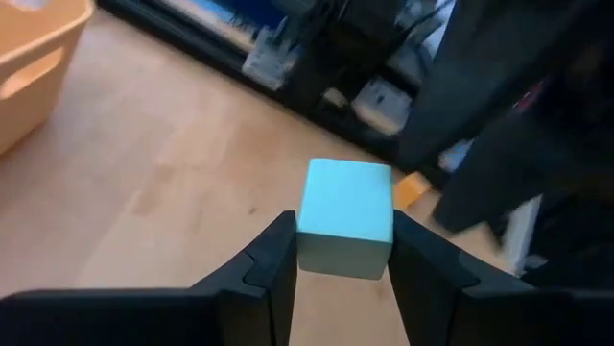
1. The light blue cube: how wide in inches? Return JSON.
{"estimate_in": 1}
